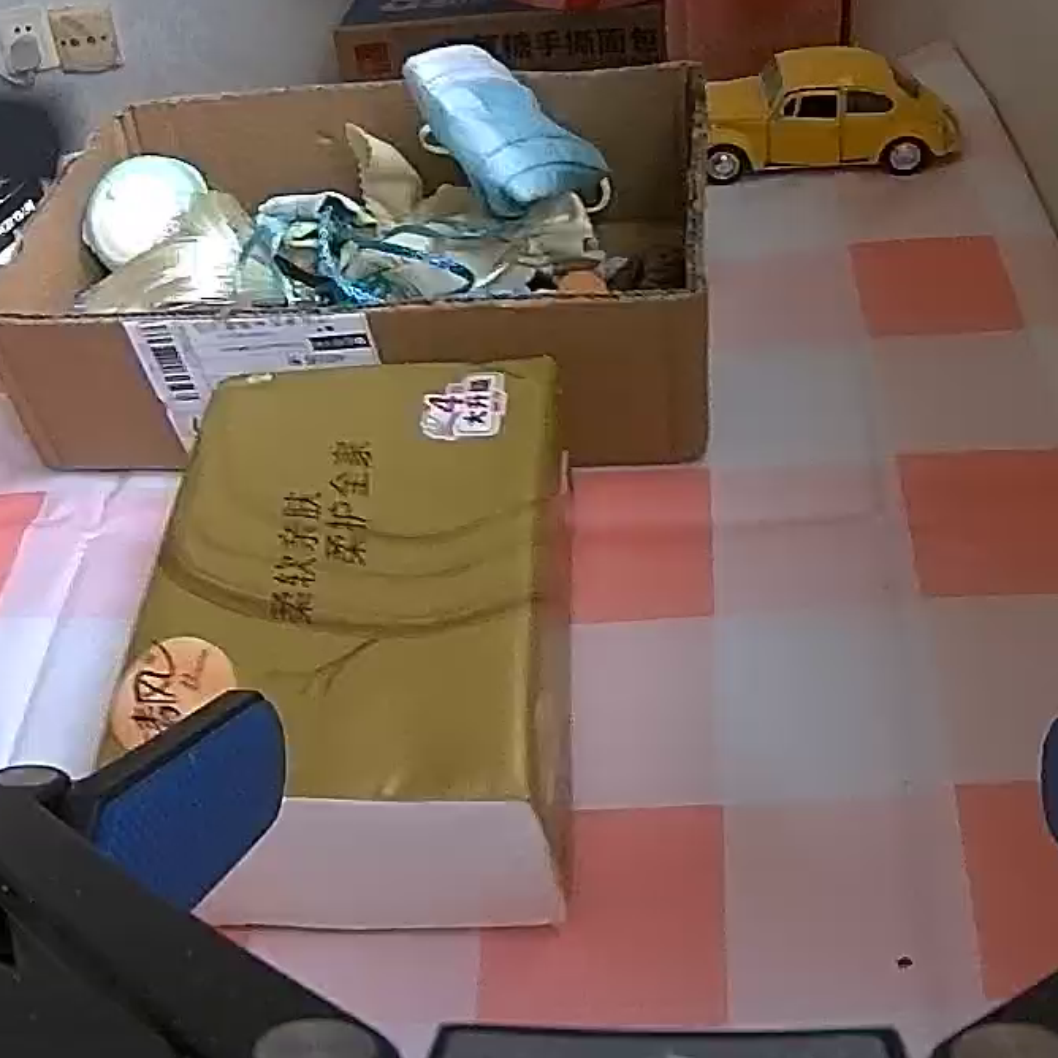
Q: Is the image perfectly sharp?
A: No, it looks somewhat soft and grainy, with fine details smeared.
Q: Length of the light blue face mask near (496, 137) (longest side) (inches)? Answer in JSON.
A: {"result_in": 2.6}
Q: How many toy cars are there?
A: There is one toy car.
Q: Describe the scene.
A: A gold package with Chinese writing lies on a red-and-white checked cloth, in front of an open cardboard box full of crumpled odds and ends. A toy car stands behind to the right, and there are wall sockets at the upper left. Parts of a black gripper with blue pads show at the edges.
